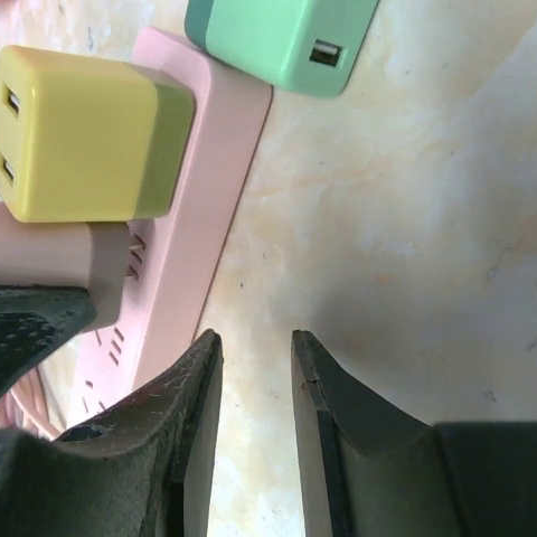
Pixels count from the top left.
(1) Sweeping the pink power strip closer to the teal plug at (290, 41): fingers go on which side of the pink power strip, right or left, in the camera view?
a. left b. right
Solution: a. left
(2) Does the yellow plug at (92, 112) lie within pixel columns 0 to width / 2?
a. no b. yes
Solution: b. yes
(3) Which is horizontally closer to the image's right edge, the pink power strip or the teal plug at (290, 41)?
a. the teal plug b. the pink power strip
Solution: a. the teal plug
